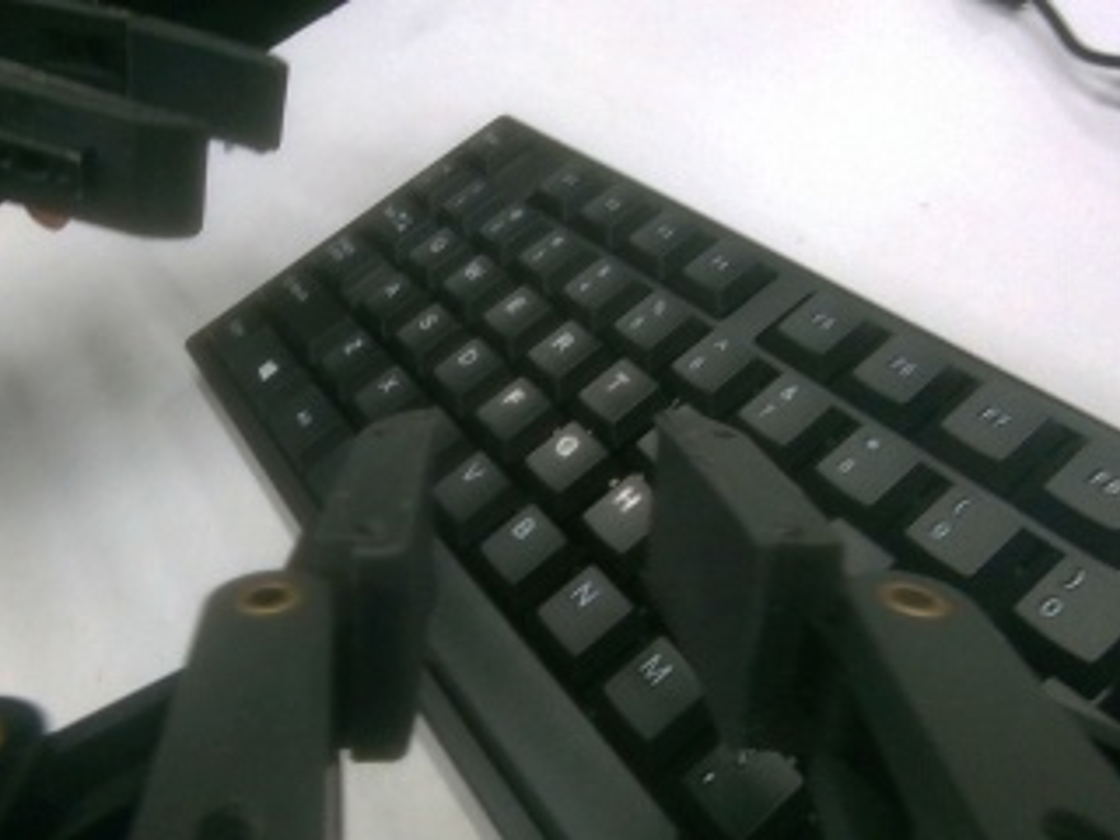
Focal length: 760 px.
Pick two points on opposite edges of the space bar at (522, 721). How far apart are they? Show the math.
Actual size ≈ 1.7 cm
Edge pixels: (488, 750), (561, 690)
Apparent size = √((561 - 488)² + (750 - 690)²) = 94 px
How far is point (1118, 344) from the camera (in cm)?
16.5
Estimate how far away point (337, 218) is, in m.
0.275
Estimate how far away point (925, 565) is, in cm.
12.9
